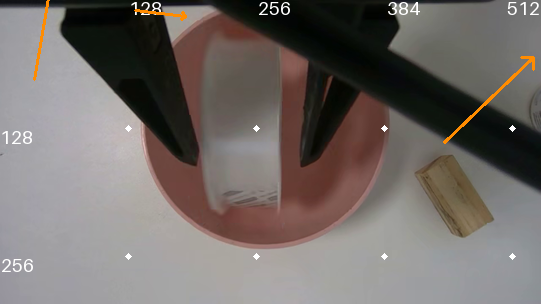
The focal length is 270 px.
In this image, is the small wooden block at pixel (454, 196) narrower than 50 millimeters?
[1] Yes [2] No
[1] Yes
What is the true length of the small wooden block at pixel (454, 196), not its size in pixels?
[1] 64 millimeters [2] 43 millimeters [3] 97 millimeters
[1] 64 millimeters
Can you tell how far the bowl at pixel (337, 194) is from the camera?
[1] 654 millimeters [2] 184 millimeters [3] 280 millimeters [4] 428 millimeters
[2] 184 millimeters
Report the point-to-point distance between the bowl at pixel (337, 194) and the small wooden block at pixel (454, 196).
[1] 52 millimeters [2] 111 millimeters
[2] 111 millimeters
